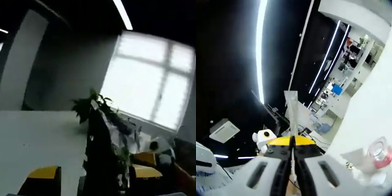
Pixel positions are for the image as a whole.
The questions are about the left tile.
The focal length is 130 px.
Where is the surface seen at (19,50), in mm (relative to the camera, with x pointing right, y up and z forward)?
(-1603, 1025, 2198)

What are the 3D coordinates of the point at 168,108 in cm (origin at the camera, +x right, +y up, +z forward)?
(135.3, -18.0, 222.4)

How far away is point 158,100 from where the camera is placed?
230.3cm

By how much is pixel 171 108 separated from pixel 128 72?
110.2cm

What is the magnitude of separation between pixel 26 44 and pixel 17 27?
1.521 feet

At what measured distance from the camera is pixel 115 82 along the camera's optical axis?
262.1 centimetres

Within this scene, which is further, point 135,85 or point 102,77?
point 102,77

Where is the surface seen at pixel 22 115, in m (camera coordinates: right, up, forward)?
(-0.651, -0.141, 0.979)

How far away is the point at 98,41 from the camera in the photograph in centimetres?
282.5

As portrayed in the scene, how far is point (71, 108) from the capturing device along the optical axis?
2.86 meters

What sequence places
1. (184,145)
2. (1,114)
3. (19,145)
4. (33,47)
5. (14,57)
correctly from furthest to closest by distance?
(33,47)
(14,57)
(184,145)
(1,114)
(19,145)

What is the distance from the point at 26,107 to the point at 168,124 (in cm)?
358.7

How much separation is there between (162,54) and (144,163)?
2.71 metres

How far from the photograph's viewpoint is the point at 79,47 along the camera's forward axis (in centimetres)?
295.1

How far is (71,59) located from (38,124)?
7.789 ft

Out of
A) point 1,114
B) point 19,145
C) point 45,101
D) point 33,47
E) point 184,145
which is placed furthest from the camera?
point 45,101

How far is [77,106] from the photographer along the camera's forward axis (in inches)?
44.73

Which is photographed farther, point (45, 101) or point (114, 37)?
point (45, 101)

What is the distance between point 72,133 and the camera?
0.98 m

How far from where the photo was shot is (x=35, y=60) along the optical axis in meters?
3.32

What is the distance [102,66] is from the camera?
2727 millimetres

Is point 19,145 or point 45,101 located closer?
point 19,145

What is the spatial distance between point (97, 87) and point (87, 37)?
51.22 inches
